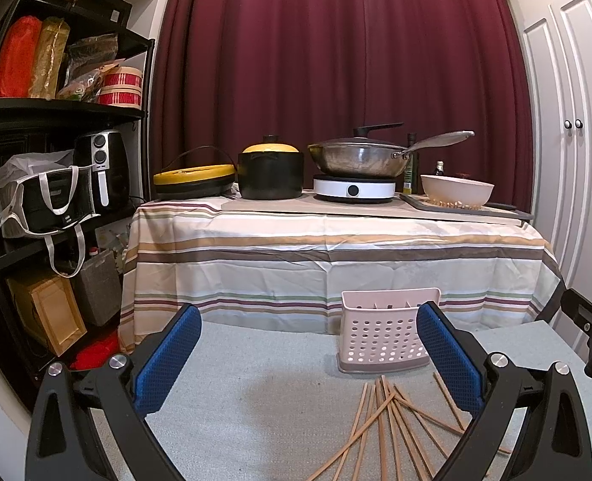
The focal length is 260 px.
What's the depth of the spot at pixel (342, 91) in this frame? Roughly 98.4 centimeters from the viewpoint.
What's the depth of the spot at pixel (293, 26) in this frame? Roughly 89.3 centimeters from the viewpoint.
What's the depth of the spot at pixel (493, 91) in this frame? Roughly 74.9 centimeters from the viewpoint.
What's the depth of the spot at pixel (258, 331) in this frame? Roughly 56.5 centimeters from the viewpoint.
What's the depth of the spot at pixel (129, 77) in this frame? Roughly 71.8 centimeters from the viewpoint.
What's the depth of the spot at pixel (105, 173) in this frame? Roughly 72.7 centimeters from the viewpoint.
